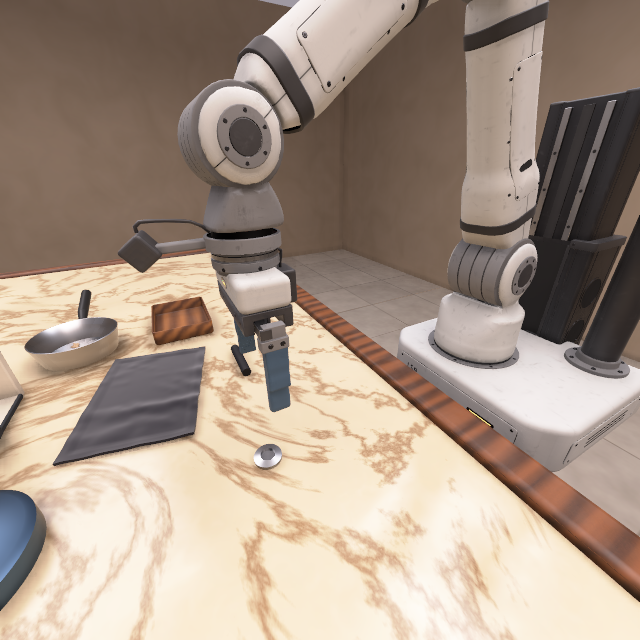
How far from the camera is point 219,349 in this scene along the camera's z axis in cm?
66.0

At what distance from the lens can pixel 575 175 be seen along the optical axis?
1.703ft

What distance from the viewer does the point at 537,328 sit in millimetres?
627

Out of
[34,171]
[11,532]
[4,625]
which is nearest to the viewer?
[4,625]

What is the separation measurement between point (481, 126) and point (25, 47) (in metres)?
3.972

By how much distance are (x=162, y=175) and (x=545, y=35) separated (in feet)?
11.373

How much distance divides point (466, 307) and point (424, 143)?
3001 mm

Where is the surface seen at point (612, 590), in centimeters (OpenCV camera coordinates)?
(26.9, 24.9, 27.3)

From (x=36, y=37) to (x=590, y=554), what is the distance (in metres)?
4.328

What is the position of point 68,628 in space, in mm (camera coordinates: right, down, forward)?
(-218, 268, 257)

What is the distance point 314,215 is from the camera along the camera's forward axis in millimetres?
4260

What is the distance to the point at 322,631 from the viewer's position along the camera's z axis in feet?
0.828

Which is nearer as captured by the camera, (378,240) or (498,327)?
(498,327)

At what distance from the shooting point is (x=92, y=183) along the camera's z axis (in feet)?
9.906

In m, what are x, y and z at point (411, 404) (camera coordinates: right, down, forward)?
(0.153, 0.141, 0.496)

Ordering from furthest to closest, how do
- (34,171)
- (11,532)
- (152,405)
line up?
(34,171), (152,405), (11,532)

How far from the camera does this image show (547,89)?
6.420 ft

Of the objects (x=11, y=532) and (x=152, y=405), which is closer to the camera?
(x=11, y=532)

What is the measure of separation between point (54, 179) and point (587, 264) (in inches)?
159.81

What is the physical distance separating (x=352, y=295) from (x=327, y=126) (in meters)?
2.468

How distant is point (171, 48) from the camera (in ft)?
9.516

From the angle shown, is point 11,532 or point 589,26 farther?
point 589,26

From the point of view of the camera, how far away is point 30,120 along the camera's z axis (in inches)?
104.76
